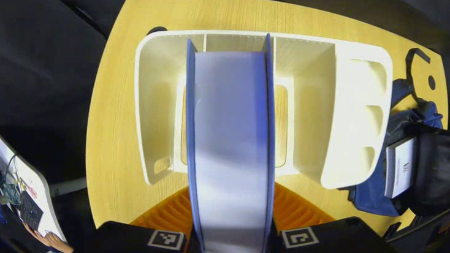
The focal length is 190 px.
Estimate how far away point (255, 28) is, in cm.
40.8
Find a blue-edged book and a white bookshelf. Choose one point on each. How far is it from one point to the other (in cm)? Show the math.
Blue-edged book: at (231, 152), depth ≈ 9.6 cm
White bookshelf: at (360, 122), depth ≈ 22.3 cm
Offset in the image plane ≈ 17.8 cm
Depth offset = 22.3 − 9.6 = 12.7 cm
Straight-line distance = √(offset in the image plane² + depth offset²) = √(17.8² + 12.7²) = 21.9 cm
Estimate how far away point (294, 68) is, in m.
0.317
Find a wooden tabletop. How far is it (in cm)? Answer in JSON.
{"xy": [108, 134], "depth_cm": 36.2}
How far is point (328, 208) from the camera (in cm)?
34.2
